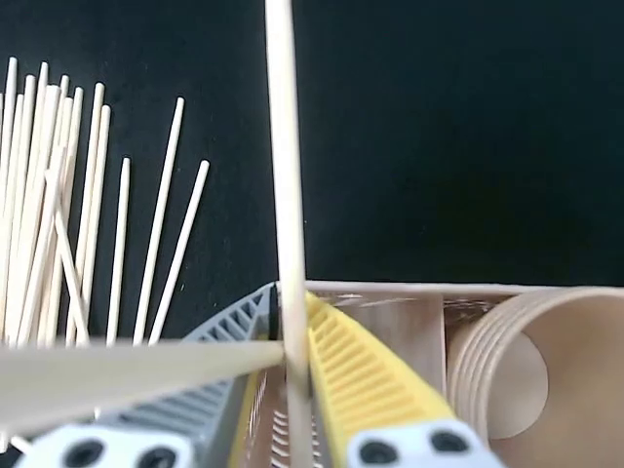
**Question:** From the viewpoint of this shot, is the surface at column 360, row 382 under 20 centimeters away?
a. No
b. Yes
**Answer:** b

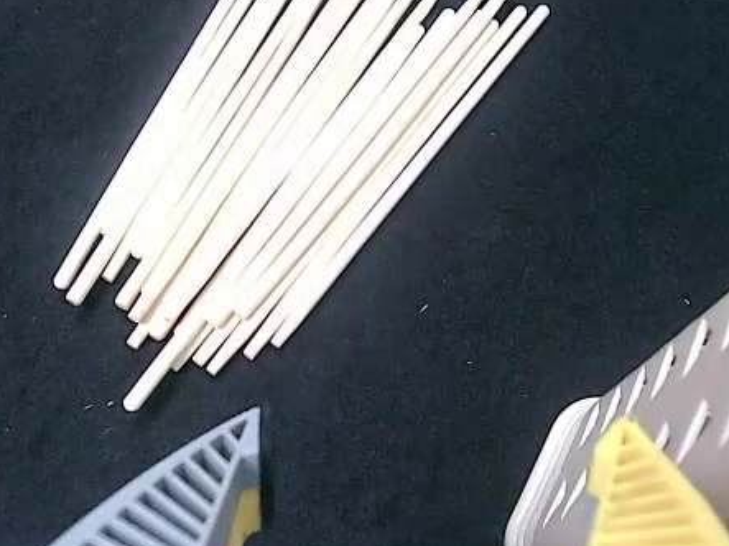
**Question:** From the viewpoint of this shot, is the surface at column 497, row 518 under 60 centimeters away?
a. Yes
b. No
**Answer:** a

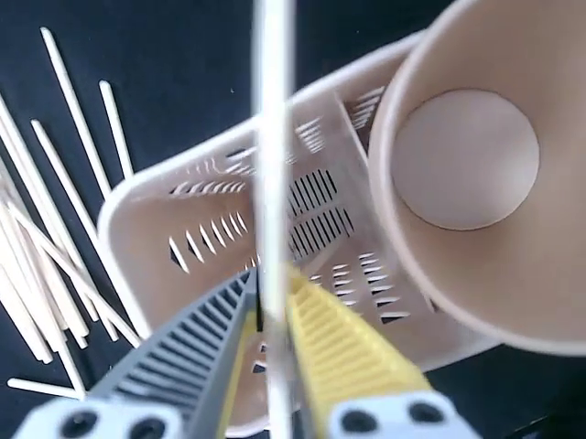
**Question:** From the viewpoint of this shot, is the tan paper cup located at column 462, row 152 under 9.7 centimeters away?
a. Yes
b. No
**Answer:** b

